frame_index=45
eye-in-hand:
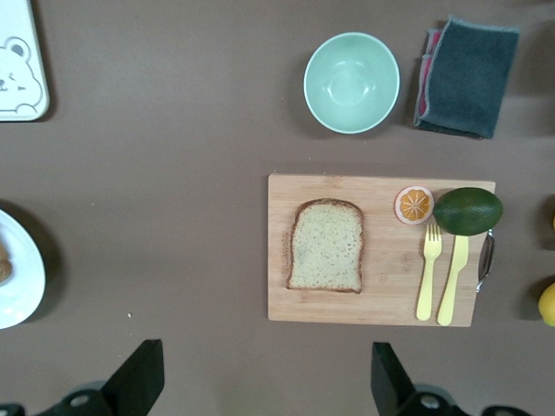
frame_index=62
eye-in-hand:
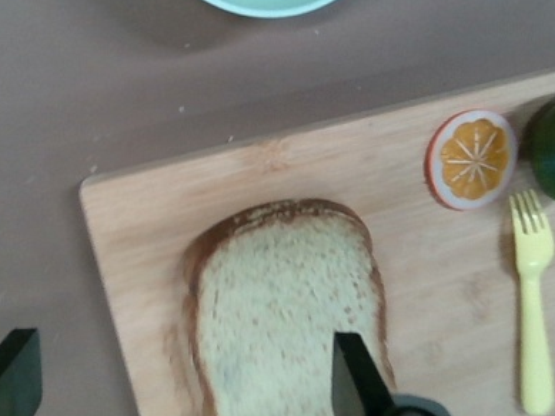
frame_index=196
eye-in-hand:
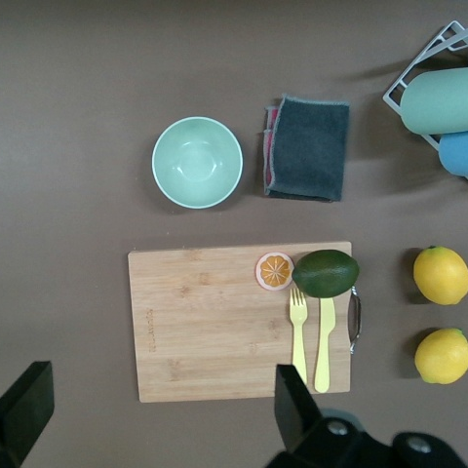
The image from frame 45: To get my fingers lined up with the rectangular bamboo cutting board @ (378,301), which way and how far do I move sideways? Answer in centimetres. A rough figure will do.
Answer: 15 to the right
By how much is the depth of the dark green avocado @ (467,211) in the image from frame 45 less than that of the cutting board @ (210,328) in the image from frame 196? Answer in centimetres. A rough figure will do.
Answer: 11
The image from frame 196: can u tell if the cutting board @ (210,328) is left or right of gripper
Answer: right
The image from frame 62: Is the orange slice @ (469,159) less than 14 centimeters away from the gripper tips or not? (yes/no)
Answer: No
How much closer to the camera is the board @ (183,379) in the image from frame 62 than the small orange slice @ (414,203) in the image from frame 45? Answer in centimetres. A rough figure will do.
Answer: 21
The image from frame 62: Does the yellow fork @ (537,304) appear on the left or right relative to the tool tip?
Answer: right
